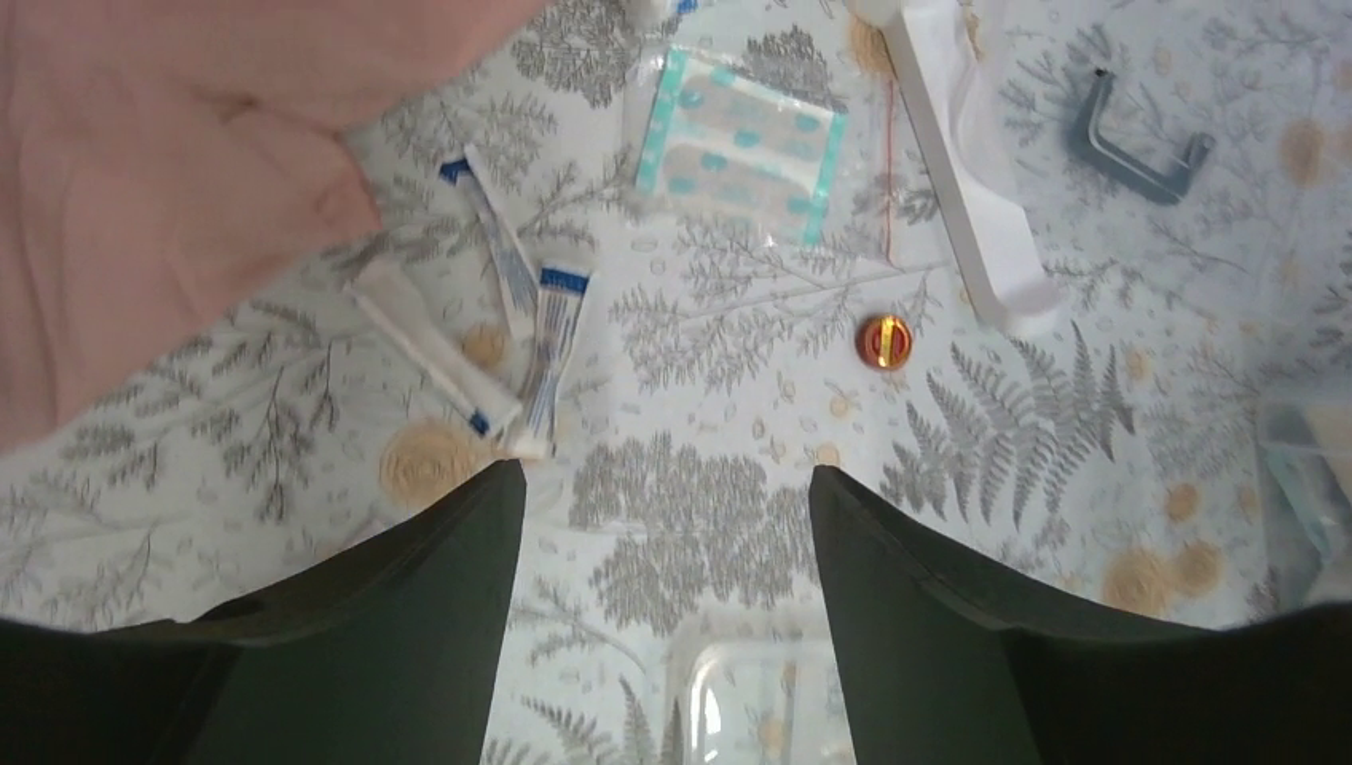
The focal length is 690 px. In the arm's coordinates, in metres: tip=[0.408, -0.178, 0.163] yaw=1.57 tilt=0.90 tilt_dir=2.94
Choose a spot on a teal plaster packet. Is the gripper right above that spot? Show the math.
Teal plaster packet: pixel (738, 158)
Spot straight below the gripper: (590, 433)
Error right in the picture ≈ 0.066 m
Error up in the picture ≈ 0.124 m
Picture right, in the arm's axes = (cos(yaw), sin(yaw)) = (cos(1.57), sin(1.57)) = (0.001, 1.000)
Picture up, in the arm's axes = (-sin(yaw), cos(yaw)) = (-1.000, 0.001)
Move = error right × picture right + error up × picture up = 0.066 × (0.001, 1.000) + 0.124 × (-1.000, 0.001) = (-0.124, 0.066) m
Goal = tip + move = (0.408, -0.178) + (-0.124, 0.066) = (0.284, -0.112) m
Length of the move = √((-0.124)² + 0.066²) = 0.140 m
Lined up (within 0.02 m)? 0.140 ≥ 0.02, so no
